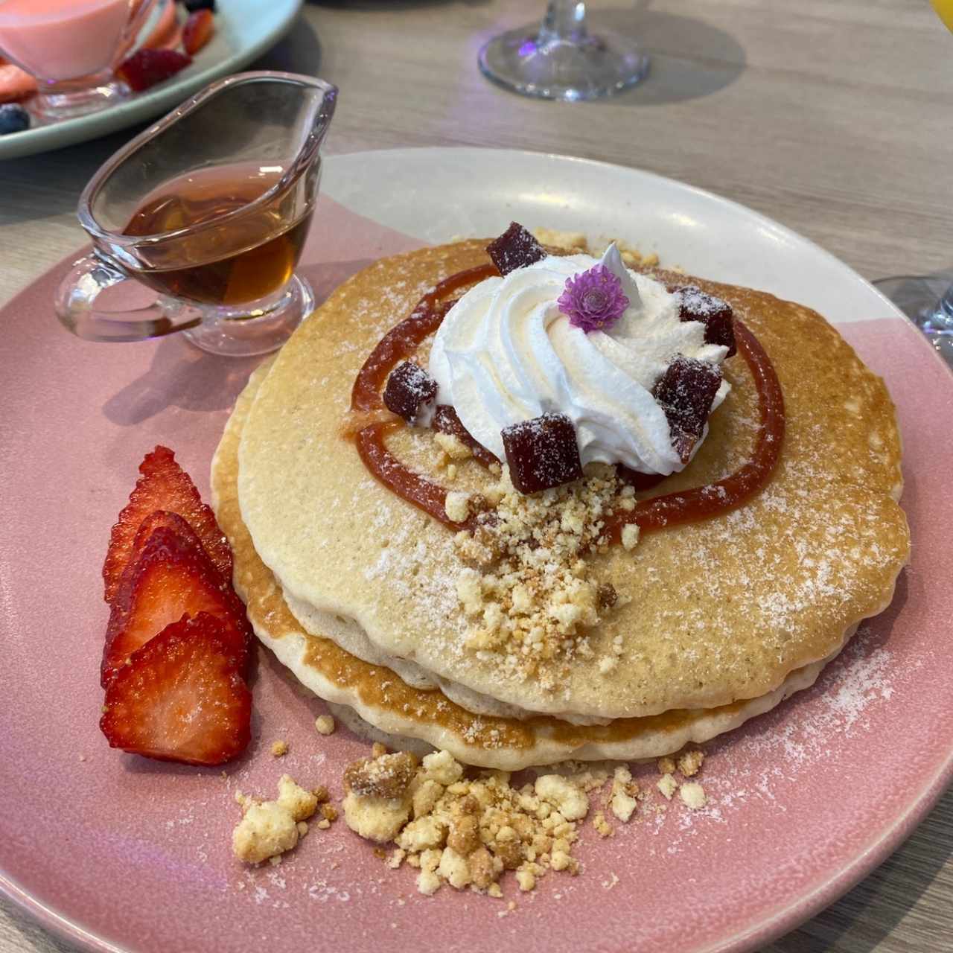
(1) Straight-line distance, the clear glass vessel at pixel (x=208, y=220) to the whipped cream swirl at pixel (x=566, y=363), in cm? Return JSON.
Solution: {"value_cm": 13.3}
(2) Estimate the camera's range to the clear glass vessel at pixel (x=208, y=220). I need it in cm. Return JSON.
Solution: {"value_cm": 35.4}
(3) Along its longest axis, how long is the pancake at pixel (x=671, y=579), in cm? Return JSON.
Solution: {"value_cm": 14.7}
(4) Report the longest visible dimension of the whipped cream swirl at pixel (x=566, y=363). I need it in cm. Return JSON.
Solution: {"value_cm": 6.5}
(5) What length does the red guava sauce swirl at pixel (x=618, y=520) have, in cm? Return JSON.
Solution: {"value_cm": 9.7}
